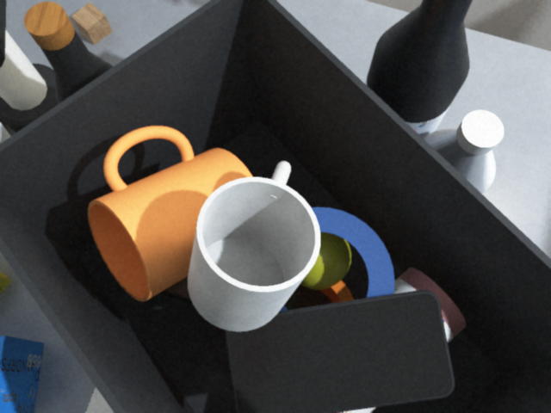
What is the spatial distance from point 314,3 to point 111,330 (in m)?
0.468

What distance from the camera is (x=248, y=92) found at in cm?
53.7

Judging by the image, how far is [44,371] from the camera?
51.7 cm

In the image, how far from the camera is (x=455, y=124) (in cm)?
60.4

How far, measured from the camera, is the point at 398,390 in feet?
1.235

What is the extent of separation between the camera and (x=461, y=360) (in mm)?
515

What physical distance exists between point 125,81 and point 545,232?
0.455 m

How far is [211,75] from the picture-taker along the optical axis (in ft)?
1.521

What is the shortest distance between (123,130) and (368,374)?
0.902 ft

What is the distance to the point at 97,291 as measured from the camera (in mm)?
506

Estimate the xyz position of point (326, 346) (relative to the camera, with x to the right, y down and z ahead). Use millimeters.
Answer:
(38, 103, 384)

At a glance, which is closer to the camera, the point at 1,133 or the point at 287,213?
the point at 287,213

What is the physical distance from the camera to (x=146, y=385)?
397 millimetres

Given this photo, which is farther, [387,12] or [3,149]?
[387,12]

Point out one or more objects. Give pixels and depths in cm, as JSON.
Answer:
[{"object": "phone", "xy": [343, 356], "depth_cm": 38.2}, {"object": "block", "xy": [92, 23], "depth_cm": 61.8}]

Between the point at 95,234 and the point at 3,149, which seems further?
the point at 95,234

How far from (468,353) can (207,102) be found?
0.355 m

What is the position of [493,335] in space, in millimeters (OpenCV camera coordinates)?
(195, 116, 466)
